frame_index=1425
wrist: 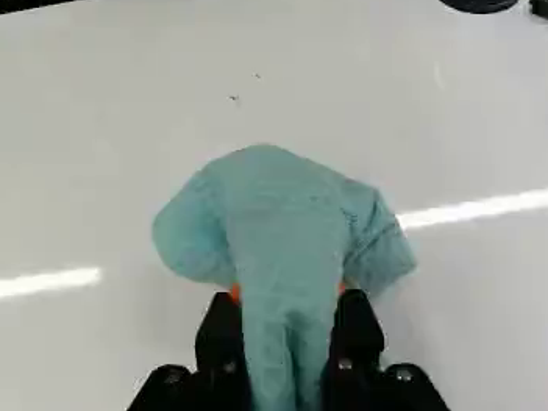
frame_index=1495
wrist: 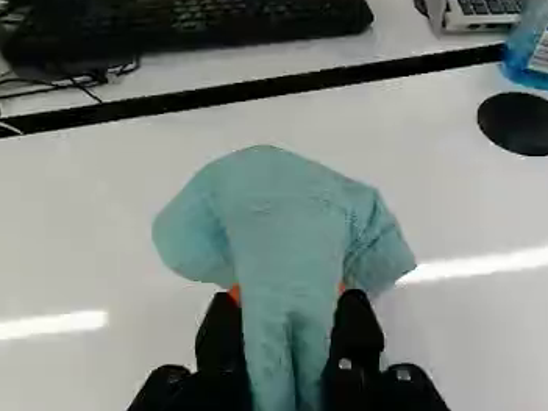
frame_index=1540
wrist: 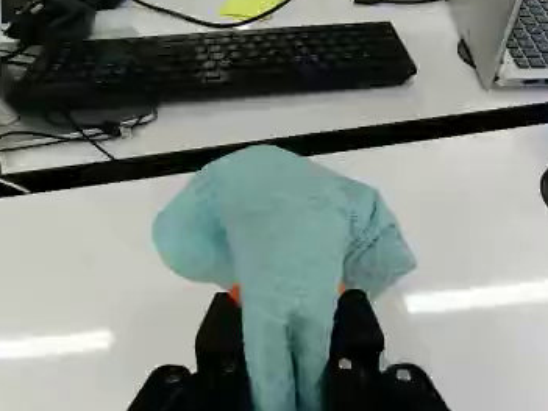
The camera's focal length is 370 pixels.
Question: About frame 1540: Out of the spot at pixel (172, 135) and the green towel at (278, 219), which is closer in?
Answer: The green towel at (278, 219), it seems.

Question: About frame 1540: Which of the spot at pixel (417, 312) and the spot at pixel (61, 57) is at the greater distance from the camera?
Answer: That's the spot at pixel (61, 57).

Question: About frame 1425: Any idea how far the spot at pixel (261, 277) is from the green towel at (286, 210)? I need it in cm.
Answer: It's about 3.0 cm.

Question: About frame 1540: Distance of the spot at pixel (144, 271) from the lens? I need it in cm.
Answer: It's roughly 30.6 cm from the lens.

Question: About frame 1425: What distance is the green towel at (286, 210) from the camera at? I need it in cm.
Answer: That's 15.0 cm.

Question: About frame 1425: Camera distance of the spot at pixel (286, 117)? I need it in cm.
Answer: That's 31.6 cm.

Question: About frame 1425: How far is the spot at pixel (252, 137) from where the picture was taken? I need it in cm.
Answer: Roughly 30.8 cm.

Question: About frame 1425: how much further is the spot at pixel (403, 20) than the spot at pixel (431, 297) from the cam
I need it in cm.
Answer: Roughly 13.4 cm.

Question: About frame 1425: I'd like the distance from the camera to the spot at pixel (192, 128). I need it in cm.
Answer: 31.7 cm.

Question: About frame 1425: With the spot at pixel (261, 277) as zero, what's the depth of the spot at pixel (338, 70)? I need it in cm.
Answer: The gap is 20.5 cm.

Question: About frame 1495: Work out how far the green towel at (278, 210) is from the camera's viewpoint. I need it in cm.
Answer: Around 14.9 cm.

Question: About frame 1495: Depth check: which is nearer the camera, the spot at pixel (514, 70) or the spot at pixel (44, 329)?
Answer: Pretty sure it's the spot at pixel (44, 329).

